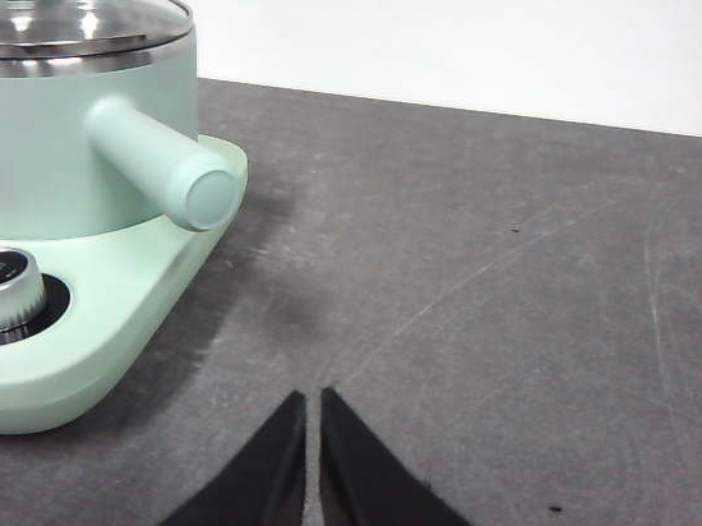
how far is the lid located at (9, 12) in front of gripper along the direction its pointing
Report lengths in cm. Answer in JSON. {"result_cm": 17.8}
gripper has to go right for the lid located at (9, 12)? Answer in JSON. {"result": false}
